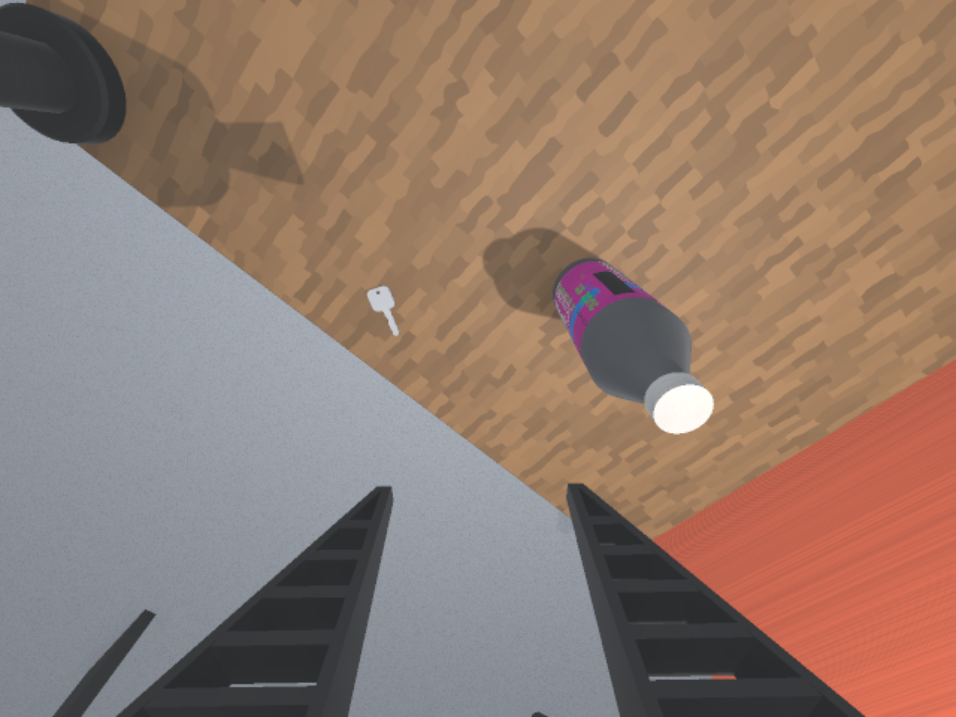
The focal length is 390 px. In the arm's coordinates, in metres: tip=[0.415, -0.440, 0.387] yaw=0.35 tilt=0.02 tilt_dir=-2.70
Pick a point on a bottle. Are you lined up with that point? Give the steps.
Bottle: pixel (631, 344)
Going straight down, the gripper lands at: (482, 261)
Offset right in the image ≈ 0.088 m
Offset up in the image ≈ -0.014 m
Image right, in the arm's axes = (cos(yaw), sin(yaw)) = (cos(0.35), sin(0.35)) = (0.939, 0.343)
Image up, in the arm's axes = (-sin(yaw), cos(yaw)) = (-0.343, 0.939)
Move = offset right × image right + offset up × image up = 0.088 × (0.939, 0.343) + (-0.014) × (-0.343, 0.939) = (0.087, 0.017) m
Goal = tip + move = (0.415, -0.440) + (0.087, 0.017) = (0.502, -0.423) m
Distance to move = √(0.087² + 0.017²) = 0.089 m
Lined up (within 0.02 m)? 0.089 ≥ 0.02, so no
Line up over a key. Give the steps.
Key: pixel (383, 305)
Going straight down, the gripper lands at: (482, 261)
Offset right in the image ≈ -0.103 m
Offset up in the image ≈ -0.042 m
Image right, in the arm's axes = (cos(yaw), sin(yaw)) = (cos(0.35), sin(0.35)) = (0.939, 0.343)
Image up, in the arm's axes = (-sin(yaw), cos(yaw)) = (-0.343, 0.939)
Move = offset right × image right + offset up × image up = -0.103 × (0.939, 0.343) + (-0.042) × (-0.343, 0.939) = (-0.082, -0.075) m
Goal = tip + move = (0.415, -0.440) + (-0.082, -0.075) = (0.333, -0.515) m
Distance to move = √((-0.082)² + (-0.075)²) = 0.111 m
Lined up before moving (within 0.02 m)? 0.111 ≥ 0.02, so no
